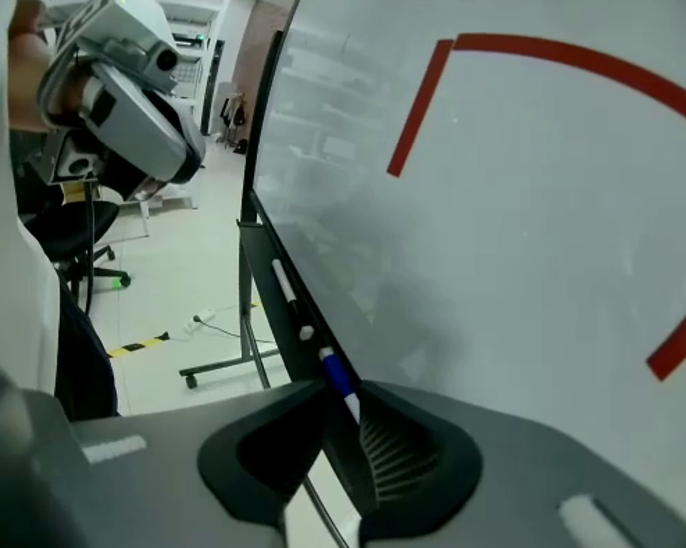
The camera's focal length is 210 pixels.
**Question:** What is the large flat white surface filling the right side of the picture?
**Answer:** It is a whiteboard.

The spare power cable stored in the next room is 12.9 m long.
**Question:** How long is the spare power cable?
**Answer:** 12.9 m

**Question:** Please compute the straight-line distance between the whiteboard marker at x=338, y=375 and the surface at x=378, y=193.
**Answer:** ~13.2cm.

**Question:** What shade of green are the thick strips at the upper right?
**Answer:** They're red, not green.

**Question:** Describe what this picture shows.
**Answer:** A gripper reaches toward markers lying on the ledge of a whiteboard with red strips on it, while a person holding another device stands at the left in a bright room.

